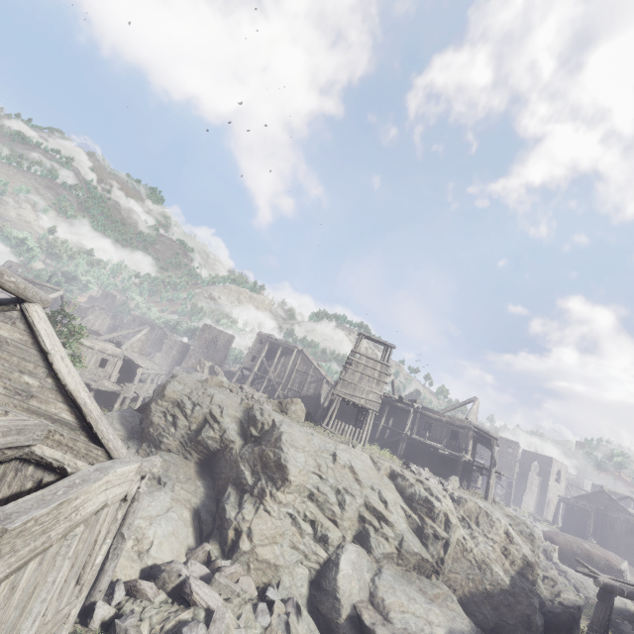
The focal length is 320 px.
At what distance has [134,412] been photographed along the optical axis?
1972 cm

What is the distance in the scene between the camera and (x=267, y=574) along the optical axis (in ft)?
40.6

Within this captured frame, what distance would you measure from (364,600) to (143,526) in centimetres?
888

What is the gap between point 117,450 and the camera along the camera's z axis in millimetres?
7738

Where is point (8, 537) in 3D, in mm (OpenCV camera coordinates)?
(-3816, 2726, 3920)

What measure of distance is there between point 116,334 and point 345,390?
24.5 m

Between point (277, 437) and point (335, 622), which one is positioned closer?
point (335, 622)

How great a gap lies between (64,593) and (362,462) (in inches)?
545

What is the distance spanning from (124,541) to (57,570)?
4746 mm

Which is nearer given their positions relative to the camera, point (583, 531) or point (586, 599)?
point (586, 599)

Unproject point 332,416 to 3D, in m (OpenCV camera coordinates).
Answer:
(1.17, 7.61, 24.23)

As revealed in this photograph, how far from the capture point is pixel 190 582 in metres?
10.0

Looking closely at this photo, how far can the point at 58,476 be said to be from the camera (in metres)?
7.55

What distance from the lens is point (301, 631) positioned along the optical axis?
34.6 ft

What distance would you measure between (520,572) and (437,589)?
5.43 metres

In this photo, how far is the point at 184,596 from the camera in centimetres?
986

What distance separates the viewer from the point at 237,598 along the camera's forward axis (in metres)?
10.5

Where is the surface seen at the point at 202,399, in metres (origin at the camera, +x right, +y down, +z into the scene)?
(-6.57, 4.75, 18.20)

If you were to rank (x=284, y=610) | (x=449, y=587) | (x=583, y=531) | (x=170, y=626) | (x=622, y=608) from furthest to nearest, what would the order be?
(x=583, y=531) → (x=622, y=608) → (x=449, y=587) → (x=284, y=610) → (x=170, y=626)

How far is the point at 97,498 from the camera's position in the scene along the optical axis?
20.2ft

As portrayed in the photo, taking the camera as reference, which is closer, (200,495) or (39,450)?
(39,450)

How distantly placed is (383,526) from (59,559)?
13.6m

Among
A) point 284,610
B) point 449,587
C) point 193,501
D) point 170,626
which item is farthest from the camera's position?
point 449,587
